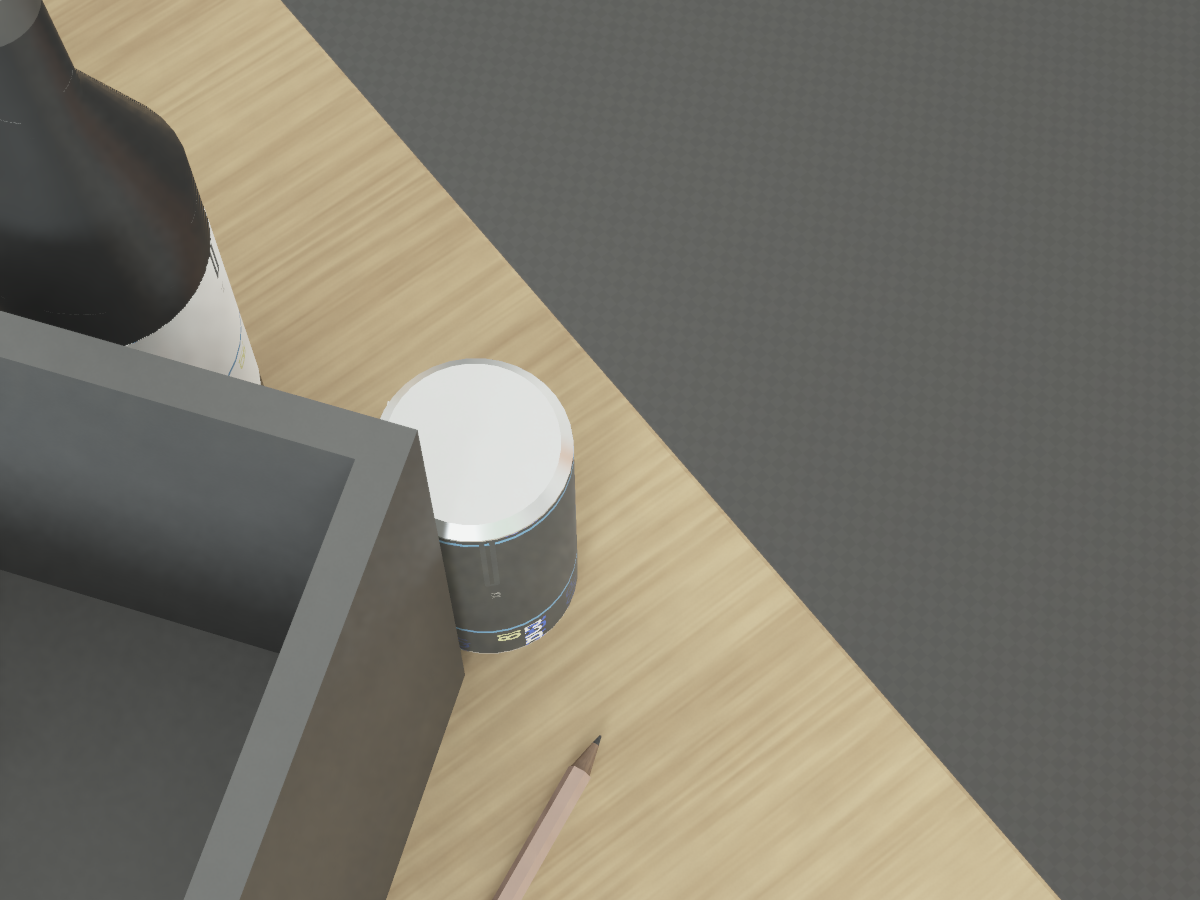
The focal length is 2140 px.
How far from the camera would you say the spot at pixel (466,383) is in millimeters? 709 mm
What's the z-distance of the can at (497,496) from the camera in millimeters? 693 mm
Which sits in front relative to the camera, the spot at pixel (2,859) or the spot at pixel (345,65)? The spot at pixel (2,859)
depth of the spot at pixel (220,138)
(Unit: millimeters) 891 mm
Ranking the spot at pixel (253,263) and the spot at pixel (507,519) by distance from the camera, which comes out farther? The spot at pixel (253,263)
